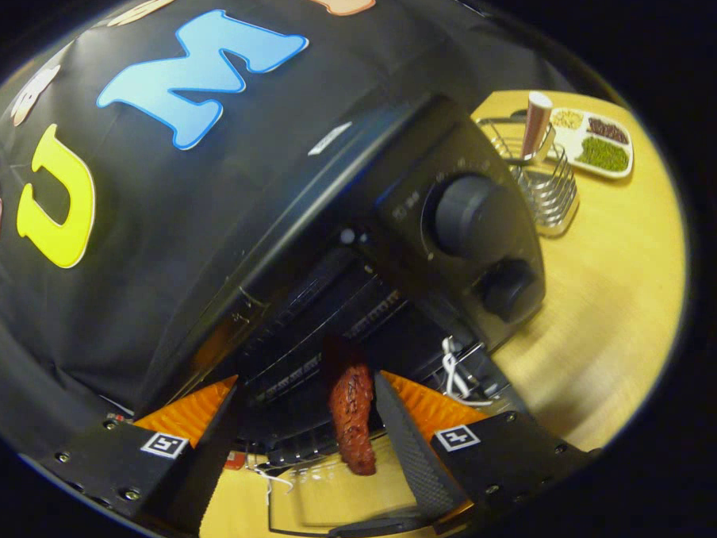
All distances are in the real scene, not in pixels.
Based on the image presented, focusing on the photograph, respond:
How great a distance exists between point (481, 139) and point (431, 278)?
74 millimetres

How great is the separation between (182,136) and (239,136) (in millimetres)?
99

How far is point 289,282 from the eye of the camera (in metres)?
0.091

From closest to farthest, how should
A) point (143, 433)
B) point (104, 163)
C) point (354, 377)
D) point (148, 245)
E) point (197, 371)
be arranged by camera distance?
point (143, 433)
point (197, 371)
point (354, 377)
point (104, 163)
point (148, 245)

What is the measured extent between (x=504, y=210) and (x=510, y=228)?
0.010 m

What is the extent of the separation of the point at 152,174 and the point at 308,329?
0.390 m

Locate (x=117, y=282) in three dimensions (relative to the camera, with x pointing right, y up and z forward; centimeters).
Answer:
(-50.3, -3.3, 35.9)

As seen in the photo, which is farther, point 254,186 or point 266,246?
point 254,186

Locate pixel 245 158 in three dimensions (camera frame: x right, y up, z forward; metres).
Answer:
(-0.171, 0.205, 0.344)

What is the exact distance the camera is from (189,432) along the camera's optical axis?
0.212 ft

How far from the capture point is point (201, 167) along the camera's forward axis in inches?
12.83

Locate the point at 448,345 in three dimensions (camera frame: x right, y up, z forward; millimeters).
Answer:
(60, -55, 152)

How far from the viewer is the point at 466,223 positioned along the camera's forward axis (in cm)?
8.5

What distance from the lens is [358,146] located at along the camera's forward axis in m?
0.088

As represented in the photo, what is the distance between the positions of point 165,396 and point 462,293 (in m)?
0.185

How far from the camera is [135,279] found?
38.3cm

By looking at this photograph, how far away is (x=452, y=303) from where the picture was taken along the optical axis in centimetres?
12.5

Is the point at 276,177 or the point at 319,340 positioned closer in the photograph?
the point at 319,340

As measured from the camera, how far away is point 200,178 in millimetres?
337

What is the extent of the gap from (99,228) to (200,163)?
10.75 inches

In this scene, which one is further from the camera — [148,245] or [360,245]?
[148,245]

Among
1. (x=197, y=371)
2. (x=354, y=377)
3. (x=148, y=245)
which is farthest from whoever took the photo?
(x=148, y=245)

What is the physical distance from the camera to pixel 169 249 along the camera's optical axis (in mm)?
392
